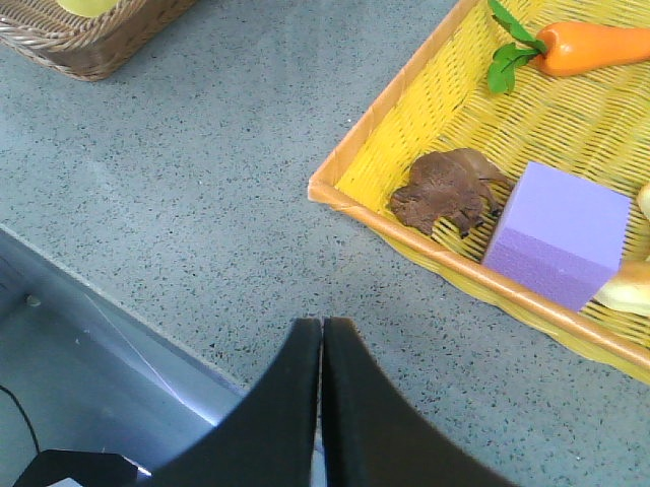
### Is the spot at pixel <562, 348> more remote from the camera than the spot at pixel <569, 245>? Answer yes or no.
yes

### Compute the depth of the spot at pixel <248, 70> in camera coordinates. (in inches) Use a full sentence.
The z-distance from the camera to the spot at pixel <248, 70> is 17.3 inches.

### Can you see whether the spot at pixel <50, 231> or the spot at pixel <611, 198> is farther from the camera? Use a full sentence.
Of the two, the spot at pixel <50, 231> and the spot at pixel <611, 198>, the farther is the spot at pixel <50, 231>.

### I'm checking: the spot at pixel <153, 319> further than 8 inches from the camera? Answer yes or no.
yes

### How far are the spot at pixel <248, 70> and the spot at pixel <153, 319> from each other? (in inches) Use a full sentence.
The distance separating the spot at pixel <248, 70> and the spot at pixel <153, 319> is roughly 9.2 inches.

### the spot at pixel <615, 317> further than 5 inches from cam
Answer yes or no.
yes

### need distance the spot at pixel <611, 198> to the spot at pixel <50, 231>
(in inches) Use a full sentence.
The real-world distance between the spot at pixel <611, 198> and the spot at pixel <50, 231> is approximately 14.4 inches.

### How far do you reckon the spot at pixel <615, 317> is from the spot at pixel <562, 348>? (in inches) Use a full sentence.
The 3D distance between the spot at pixel <615, 317> and the spot at pixel <562, 348> comes to 1.6 inches.

